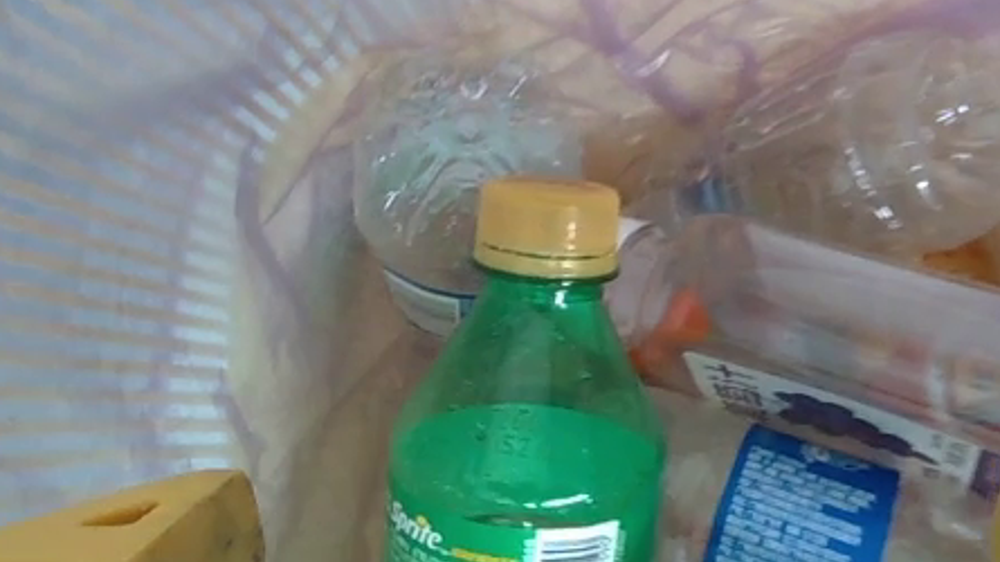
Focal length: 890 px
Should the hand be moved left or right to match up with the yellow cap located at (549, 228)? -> left
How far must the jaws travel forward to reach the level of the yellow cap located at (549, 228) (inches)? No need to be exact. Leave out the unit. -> 3
